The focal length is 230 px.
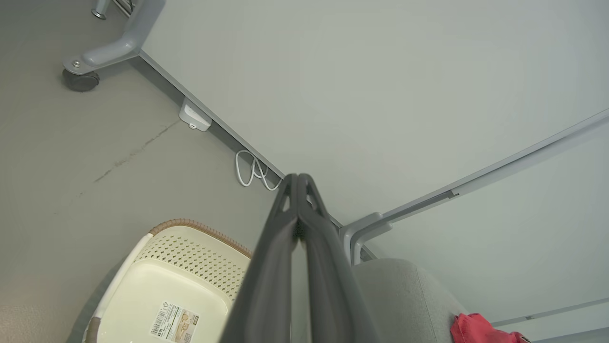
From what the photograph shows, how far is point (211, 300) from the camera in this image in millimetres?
491

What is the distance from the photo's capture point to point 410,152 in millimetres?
717

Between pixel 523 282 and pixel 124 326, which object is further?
pixel 523 282

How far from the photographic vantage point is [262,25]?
0.55 metres

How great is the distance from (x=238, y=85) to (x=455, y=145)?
2.153 feet

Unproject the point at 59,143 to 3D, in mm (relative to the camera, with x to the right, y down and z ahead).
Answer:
(-480, -42, 433)

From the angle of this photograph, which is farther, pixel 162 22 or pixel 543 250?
pixel 543 250

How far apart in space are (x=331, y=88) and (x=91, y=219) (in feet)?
1.96

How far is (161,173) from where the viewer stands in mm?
567

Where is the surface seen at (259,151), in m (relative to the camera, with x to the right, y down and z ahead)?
(-0.150, -0.044, 0.774)

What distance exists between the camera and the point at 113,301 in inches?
14.71

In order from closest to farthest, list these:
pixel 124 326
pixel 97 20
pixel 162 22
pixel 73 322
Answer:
pixel 73 322
pixel 124 326
pixel 162 22
pixel 97 20

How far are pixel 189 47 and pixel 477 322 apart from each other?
3.210 ft

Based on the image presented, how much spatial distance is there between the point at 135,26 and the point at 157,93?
0.18 m

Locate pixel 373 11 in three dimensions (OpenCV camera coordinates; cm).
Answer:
(15.5, -34.1, 51.2)

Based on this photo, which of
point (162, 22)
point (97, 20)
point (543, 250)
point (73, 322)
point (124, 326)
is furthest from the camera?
point (543, 250)

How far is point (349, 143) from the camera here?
0.72m

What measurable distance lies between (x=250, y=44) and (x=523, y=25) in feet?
2.06

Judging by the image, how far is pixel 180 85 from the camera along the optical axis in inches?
26.06

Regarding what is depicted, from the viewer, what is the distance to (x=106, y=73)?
58.4 cm

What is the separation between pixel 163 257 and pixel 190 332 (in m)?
0.15

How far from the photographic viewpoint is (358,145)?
721 mm
